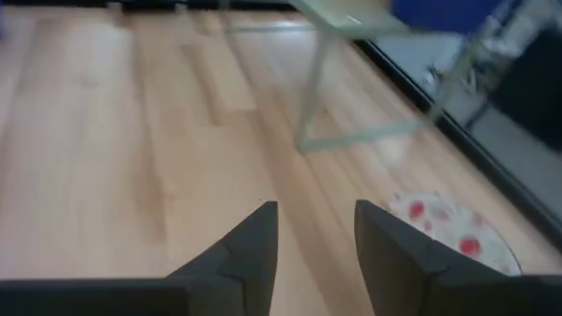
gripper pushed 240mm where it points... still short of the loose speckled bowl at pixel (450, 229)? nope
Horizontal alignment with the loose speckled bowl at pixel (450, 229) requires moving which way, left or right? right
